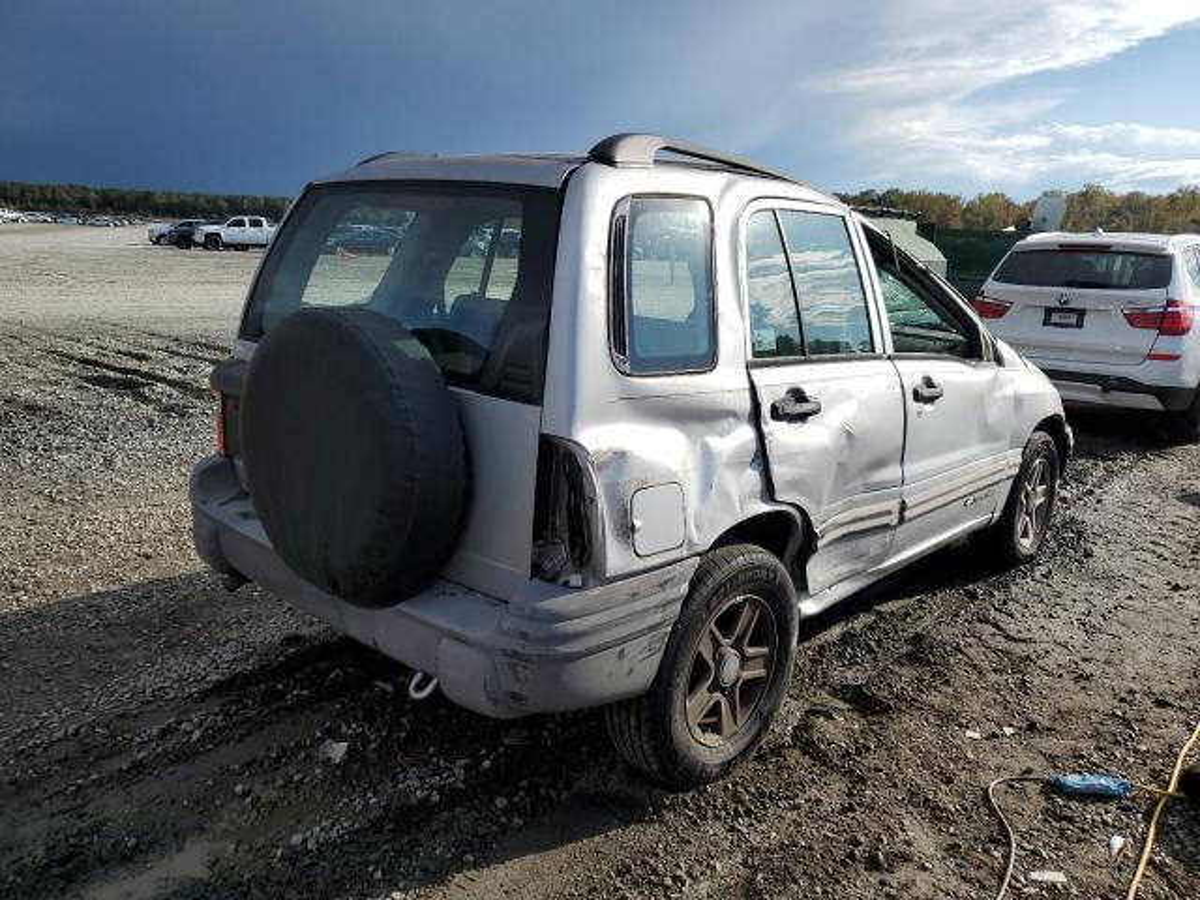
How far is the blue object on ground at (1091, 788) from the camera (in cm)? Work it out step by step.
Opposite edges: (1049, 782), (1132, 789)
Real size ≈ 28.0 cm
Apparent size = sqrt((1132 - 1049)^2 + (789 - 782)^2) = 83 px
Focal length ≈ 950 px
Depth = focal length * real size / apparent size = 950 * 28.0 / 83 = 320.5 cm
